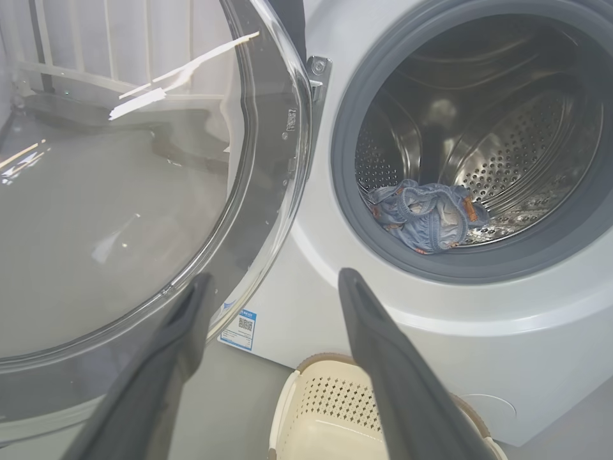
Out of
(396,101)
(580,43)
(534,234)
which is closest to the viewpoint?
(580,43)

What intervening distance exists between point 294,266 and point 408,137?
447 mm

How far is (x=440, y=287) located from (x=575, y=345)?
0.613 ft

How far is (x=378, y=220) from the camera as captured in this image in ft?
1.62

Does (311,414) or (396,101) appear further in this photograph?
(396,101)

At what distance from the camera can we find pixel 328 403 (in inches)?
21.19

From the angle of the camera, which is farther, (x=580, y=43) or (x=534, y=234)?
(x=534, y=234)

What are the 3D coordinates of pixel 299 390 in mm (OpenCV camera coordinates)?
(-11, 266, 504)

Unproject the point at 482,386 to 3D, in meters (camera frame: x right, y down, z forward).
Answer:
(0.278, 0.248, 0.491)

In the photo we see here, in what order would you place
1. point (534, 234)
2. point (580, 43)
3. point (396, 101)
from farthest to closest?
point (396, 101)
point (534, 234)
point (580, 43)

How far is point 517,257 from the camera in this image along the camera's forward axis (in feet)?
1.37

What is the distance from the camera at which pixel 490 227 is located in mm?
483

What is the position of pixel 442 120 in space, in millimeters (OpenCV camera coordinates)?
(296, -237, 701)

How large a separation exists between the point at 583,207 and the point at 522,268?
0.316ft

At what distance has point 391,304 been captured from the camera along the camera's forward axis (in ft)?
1.60

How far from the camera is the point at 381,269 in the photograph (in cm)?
46.8

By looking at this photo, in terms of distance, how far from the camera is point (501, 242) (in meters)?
0.45

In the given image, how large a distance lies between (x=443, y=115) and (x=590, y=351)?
1.648 feet

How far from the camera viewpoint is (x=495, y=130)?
65.0 centimetres

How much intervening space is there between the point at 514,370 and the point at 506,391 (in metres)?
0.05

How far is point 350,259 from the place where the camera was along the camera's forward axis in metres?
0.47

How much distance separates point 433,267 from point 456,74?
42.9cm
